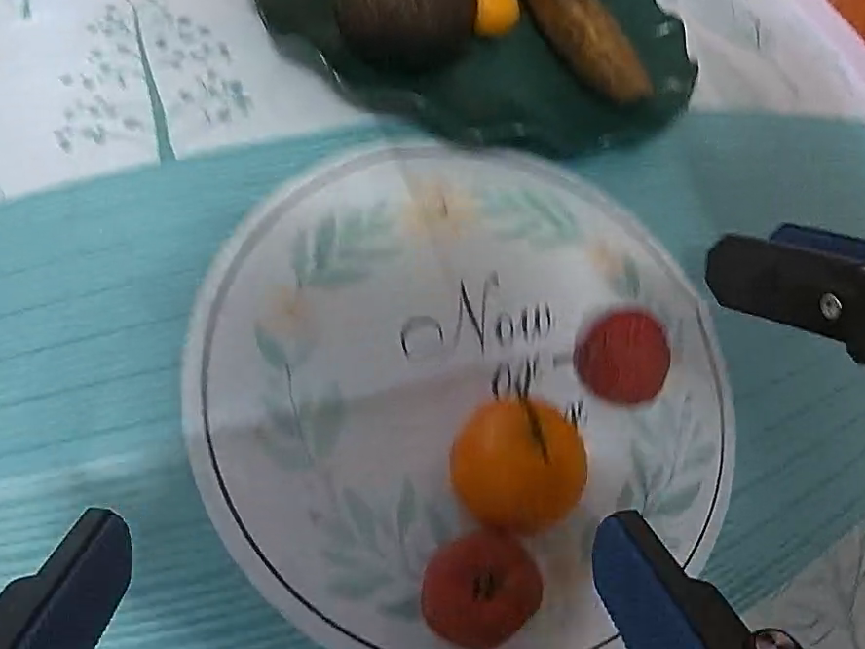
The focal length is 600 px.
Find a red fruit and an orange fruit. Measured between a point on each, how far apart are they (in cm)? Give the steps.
Red fruit: pixel (481, 590), depth ≈ 14.6 cm
Orange fruit: pixel (517, 465), depth ≈ 15.5 cm
Gap in the image plane ≈ 3.4 cm
Depth gap = 15.5 - 14.6 = 0.9 cm
Straight-line distance = sqrt(gap in the image plane^2 + depth gap^2) = sqrt(3.4^2 + 0.9^2) = 3.5 cm
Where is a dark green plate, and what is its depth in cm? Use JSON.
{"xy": [515, 102], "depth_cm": 24.8}
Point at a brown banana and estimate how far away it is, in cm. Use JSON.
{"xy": [583, 24], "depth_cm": 23.9}
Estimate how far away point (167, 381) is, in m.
0.18
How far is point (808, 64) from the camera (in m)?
0.34
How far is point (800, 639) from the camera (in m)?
0.17
